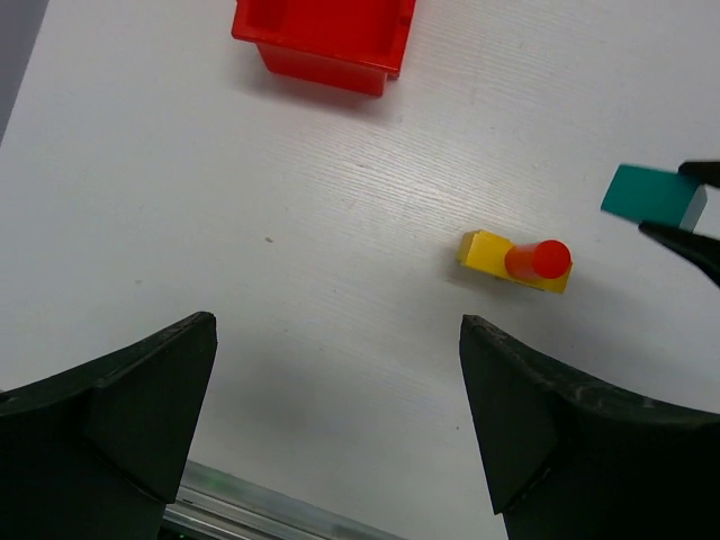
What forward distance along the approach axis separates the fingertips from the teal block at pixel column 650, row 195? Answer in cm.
Roughly 8.0 cm
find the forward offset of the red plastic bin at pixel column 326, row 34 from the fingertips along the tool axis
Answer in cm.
Roughly 31.4 cm
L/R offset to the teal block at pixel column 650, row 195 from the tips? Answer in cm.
Right: 14.7 cm
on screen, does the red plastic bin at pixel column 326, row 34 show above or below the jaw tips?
Above
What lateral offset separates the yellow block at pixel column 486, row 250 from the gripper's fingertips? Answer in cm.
Right: 10.1 cm
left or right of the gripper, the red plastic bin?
Left
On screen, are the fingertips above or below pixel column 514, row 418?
Above
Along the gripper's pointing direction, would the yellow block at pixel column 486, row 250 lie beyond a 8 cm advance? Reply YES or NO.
YES
